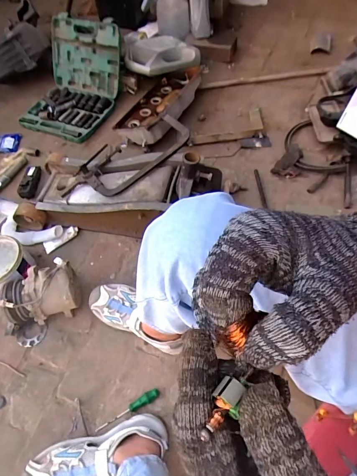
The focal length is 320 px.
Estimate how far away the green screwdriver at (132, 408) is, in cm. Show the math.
Edge pixels: (95, 430), (159, 395)
True span across the line of sight ≈ 16.2 cm
Span in pixels = sqrt((159 - 95)^2 + (430 - 395)^2) = 73 px
Distance = focal length * true span / span in pixels = 320 * 16.2 / 73 = 71.0 cm
